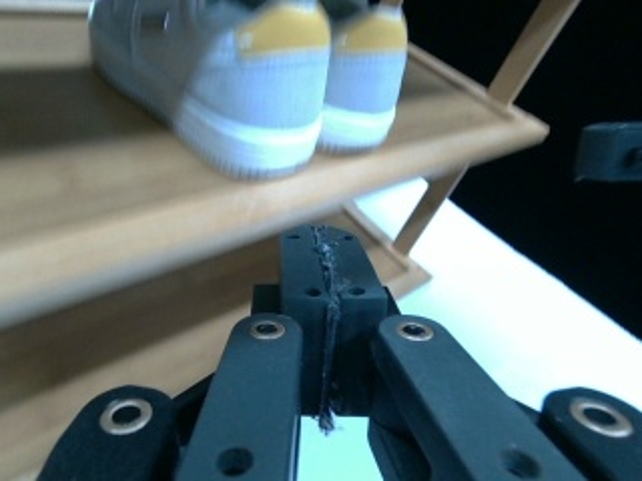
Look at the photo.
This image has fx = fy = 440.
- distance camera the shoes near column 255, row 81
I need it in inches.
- 6.8 inches
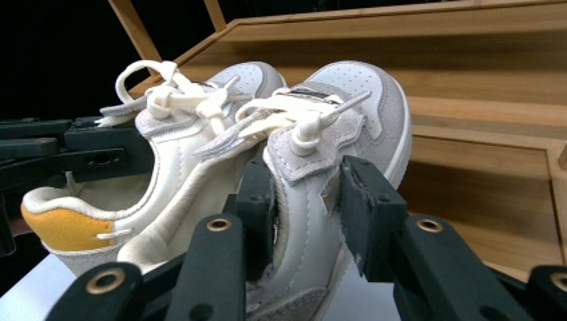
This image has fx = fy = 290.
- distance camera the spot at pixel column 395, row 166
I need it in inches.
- 5.1 inches
